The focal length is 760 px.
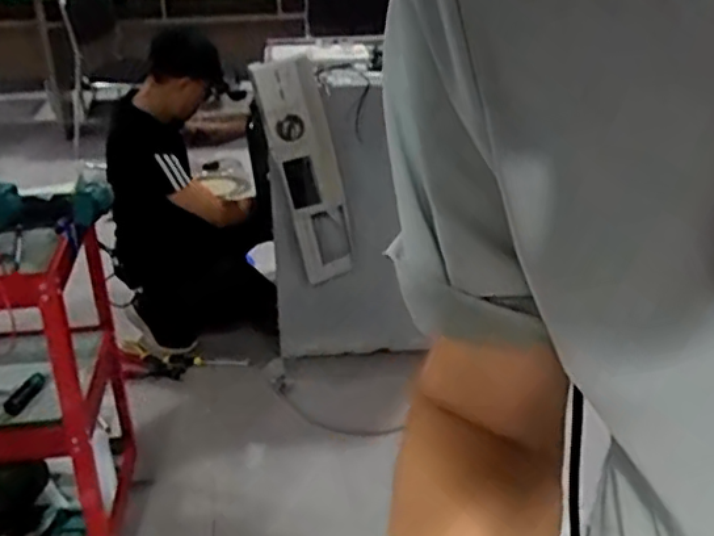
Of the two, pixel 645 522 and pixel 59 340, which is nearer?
pixel 645 522

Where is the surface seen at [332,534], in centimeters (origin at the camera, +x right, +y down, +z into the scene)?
(-5.2, 56.5, 161.5)

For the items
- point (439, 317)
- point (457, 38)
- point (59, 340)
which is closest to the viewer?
point (457, 38)

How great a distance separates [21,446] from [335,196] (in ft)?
2.843

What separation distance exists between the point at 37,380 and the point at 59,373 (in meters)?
0.252

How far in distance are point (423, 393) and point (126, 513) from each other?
1.424 meters

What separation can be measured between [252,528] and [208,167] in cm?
148.7

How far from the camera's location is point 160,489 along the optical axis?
1.705 meters

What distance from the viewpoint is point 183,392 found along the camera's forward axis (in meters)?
1.994

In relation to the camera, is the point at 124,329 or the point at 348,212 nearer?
the point at 348,212

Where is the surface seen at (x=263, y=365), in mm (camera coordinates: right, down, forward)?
(-268, 279, 2170)

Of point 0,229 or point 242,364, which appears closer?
point 0,229

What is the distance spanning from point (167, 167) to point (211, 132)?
0.519 meters

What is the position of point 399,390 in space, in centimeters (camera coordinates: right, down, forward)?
(11.1, 32.0, 198.1)

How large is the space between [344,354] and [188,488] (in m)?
0.588

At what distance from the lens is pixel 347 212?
1.847 metres

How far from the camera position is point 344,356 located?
6.849 ft

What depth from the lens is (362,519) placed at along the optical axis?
1.636m

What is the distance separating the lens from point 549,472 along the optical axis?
0.377m

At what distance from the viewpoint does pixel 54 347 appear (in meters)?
1.211

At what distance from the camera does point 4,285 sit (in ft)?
3.735

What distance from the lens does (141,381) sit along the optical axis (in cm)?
192.5

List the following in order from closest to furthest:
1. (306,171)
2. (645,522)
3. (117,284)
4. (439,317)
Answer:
1. (439,317)
2. (645,522)
3. (306,171)
4. (117,284)
